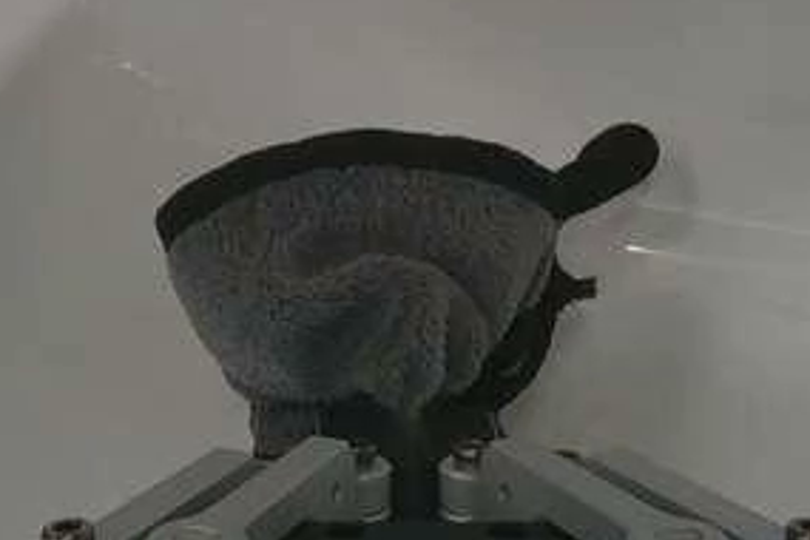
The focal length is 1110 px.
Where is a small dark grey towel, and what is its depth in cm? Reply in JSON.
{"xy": [368, 262], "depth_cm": 20.5}
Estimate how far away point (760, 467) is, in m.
0.269
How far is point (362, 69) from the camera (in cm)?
29.7
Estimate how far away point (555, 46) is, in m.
0.282
